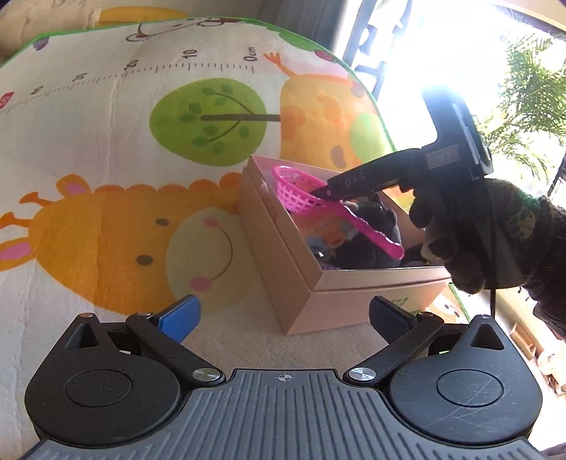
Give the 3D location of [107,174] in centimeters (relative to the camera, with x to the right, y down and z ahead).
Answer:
(-23.1, -7.8, 28.5)

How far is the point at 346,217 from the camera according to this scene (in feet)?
0.724

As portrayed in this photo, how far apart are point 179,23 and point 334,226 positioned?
0.578 m

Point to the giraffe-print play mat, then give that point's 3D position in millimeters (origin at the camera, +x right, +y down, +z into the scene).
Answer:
[123,159], at (-212, -99, 296)

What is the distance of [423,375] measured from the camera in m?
0.052

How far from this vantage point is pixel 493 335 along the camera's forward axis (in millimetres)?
65

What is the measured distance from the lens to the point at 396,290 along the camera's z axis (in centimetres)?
21.2

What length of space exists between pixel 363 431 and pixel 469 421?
2.6 cm

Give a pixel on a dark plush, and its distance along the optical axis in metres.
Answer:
(385, 221), 0.242 metres

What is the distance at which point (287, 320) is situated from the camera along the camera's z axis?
0.196m

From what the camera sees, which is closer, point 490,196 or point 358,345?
point 490,196

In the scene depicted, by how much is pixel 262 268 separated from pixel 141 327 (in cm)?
16.6

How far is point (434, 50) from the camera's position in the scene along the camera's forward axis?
4.989ft

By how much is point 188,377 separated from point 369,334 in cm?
20.5

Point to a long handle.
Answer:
(373, 232)

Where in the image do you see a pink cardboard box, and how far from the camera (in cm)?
(283, 255), 20.7 cm

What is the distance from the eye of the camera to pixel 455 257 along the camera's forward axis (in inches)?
7.67

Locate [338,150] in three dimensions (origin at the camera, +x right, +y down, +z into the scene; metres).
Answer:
(0.090, -0.138, 0.418)

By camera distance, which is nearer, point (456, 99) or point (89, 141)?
point (456, 99)

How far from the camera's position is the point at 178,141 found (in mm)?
322

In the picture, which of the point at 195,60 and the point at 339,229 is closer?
the point at 339,229

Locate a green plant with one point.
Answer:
(523,105)
